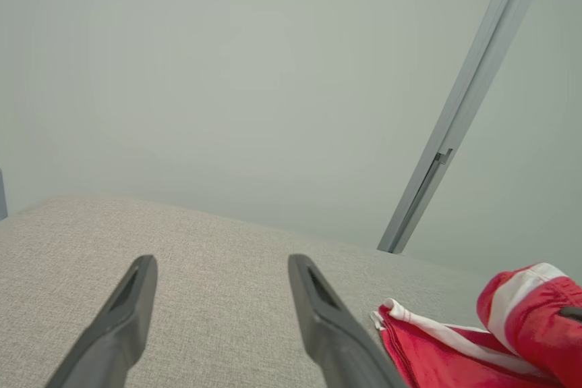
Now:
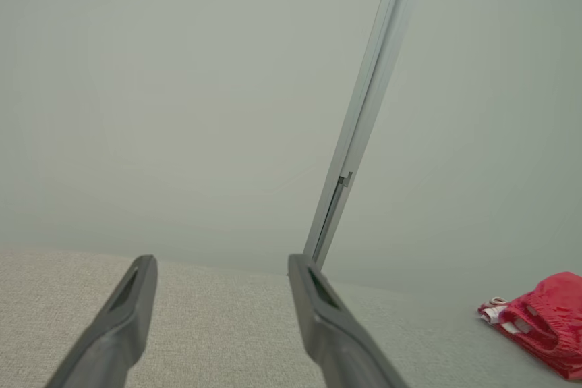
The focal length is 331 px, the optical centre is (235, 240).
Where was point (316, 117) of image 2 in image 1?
[419, 86]
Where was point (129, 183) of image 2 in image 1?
[218, 147]
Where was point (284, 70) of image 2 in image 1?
[390, 34]
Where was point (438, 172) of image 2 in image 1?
[551, 156]
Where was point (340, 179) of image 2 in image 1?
[438, 155]
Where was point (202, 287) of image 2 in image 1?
[294, 247]
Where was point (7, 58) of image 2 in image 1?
[117, 20]
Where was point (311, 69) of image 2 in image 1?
[420, 34]
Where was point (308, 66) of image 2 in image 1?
[417, 30]
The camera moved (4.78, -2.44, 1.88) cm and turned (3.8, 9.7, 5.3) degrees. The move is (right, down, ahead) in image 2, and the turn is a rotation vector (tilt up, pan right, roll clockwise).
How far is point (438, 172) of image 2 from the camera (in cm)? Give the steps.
Match in image 1: (551, 156)
Lens distortion: too large to triangulate
Estimated depth ≈ 78.0 cm
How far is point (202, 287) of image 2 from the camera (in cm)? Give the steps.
Match in image 1: (294, 247)
Lens distortion: small
Corrected for the turn = (294, 247) rotated by (-3.8, -9.7, -5.3) degrees = (239, 266)
Parallax in x = 239 - 202 = 37 px
Pixels from centre = 239 - 235 = 4 px
Depth = (focal length · move right - pixels from centre · move ahead) / parallax = (331 · 4.78 - 4 · 1.88) / 37 = (1582.18 - 7.52) / 37 = 1574.66 / 37 = 42.6 cm
